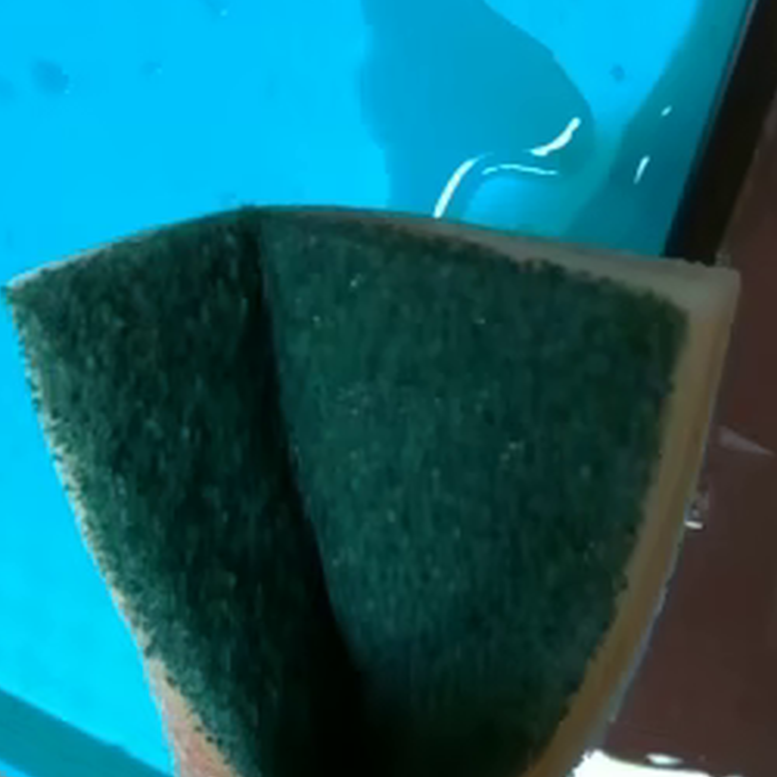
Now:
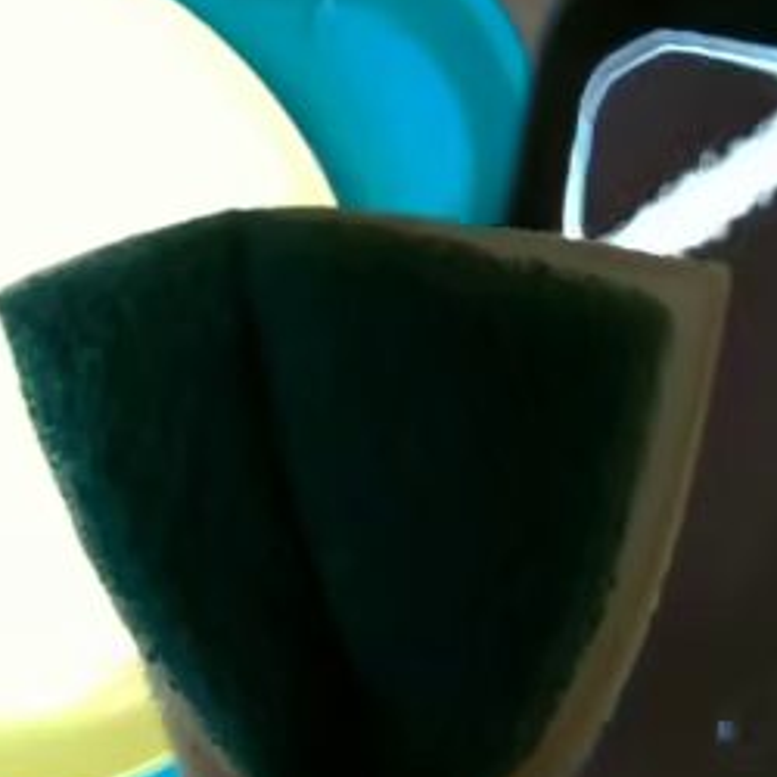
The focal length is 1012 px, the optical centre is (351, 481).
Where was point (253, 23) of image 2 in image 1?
out of view
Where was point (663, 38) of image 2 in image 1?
out of view
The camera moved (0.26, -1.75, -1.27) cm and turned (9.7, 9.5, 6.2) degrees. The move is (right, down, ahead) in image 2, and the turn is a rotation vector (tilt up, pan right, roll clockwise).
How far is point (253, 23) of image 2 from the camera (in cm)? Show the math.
Match in image 1: out of view, so can't triangulate
Depth: about 21.4 cm
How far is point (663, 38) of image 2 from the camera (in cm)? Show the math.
Match in image 1: out of view, so can't triangulate
Depth: about 19.7 cm
